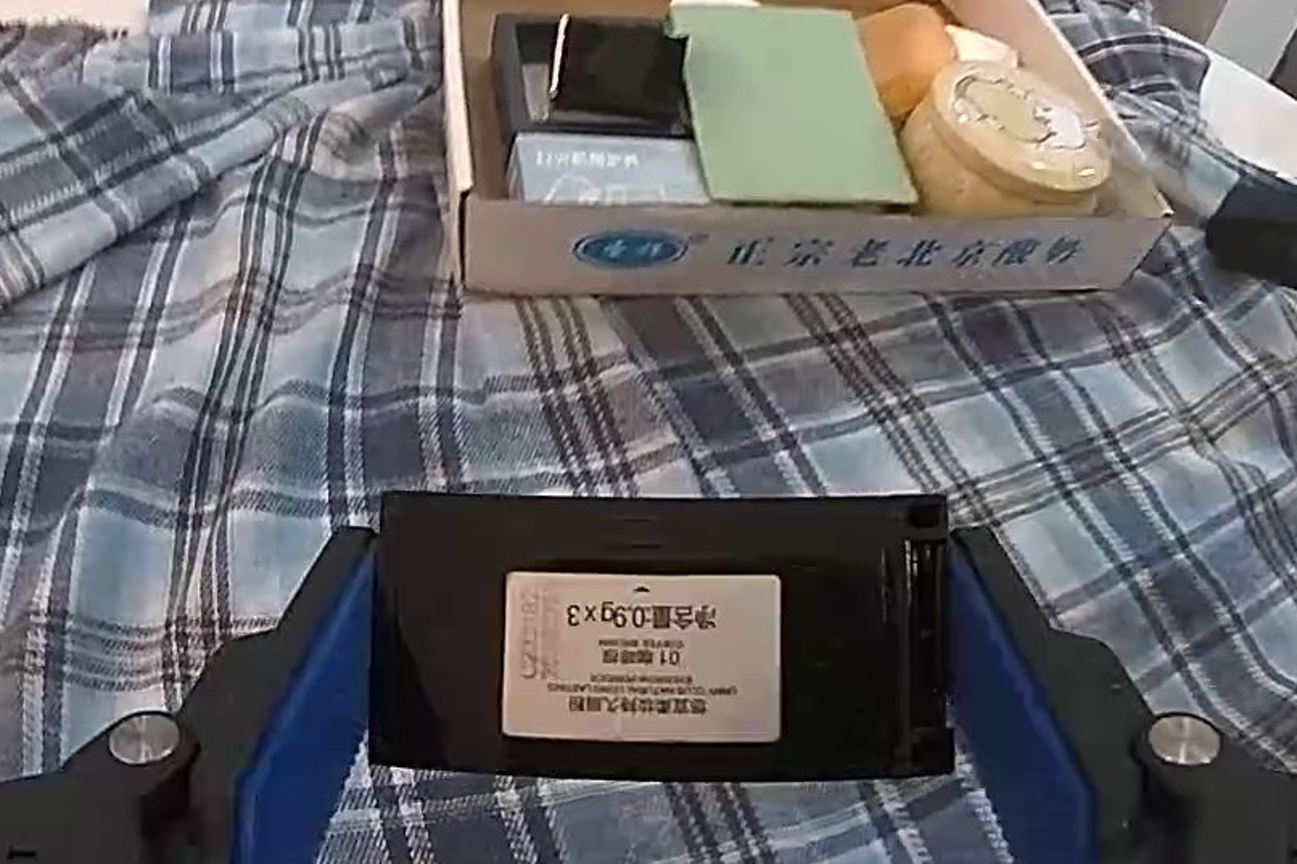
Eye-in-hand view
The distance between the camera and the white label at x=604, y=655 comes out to 107 mm.
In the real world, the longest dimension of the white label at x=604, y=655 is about 31 mm.
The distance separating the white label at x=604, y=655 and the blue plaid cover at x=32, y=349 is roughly 216 mm.
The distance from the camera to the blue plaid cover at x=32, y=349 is 237 mm.
